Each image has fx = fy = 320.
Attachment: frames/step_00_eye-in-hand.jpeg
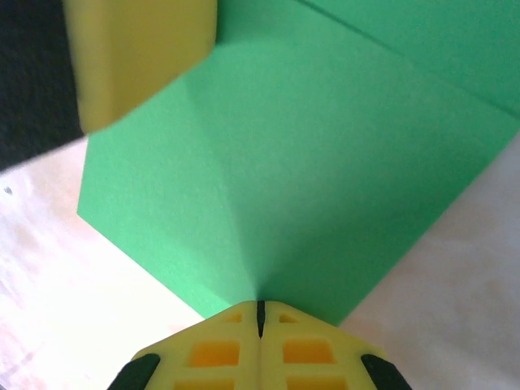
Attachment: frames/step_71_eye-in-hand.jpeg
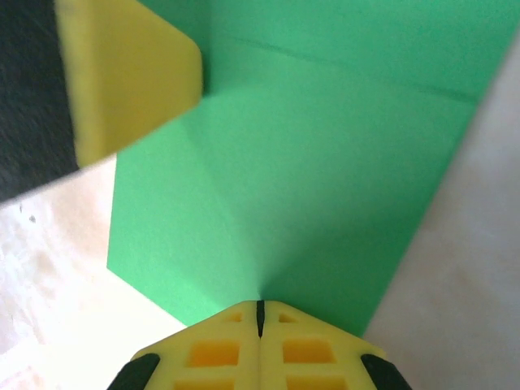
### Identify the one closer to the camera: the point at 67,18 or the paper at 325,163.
The point at 67,18.

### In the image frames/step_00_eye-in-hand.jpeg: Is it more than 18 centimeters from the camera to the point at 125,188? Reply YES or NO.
NO.

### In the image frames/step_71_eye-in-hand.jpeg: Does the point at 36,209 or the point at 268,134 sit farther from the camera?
The point at 36,209.

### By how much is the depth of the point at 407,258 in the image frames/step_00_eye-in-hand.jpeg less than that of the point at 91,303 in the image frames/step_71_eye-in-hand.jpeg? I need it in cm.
7.0 centimeters.

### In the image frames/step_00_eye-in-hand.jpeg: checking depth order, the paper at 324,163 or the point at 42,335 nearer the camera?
The paper at 324,163.

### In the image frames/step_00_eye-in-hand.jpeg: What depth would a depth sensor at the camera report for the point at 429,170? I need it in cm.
6.4 centimeters.

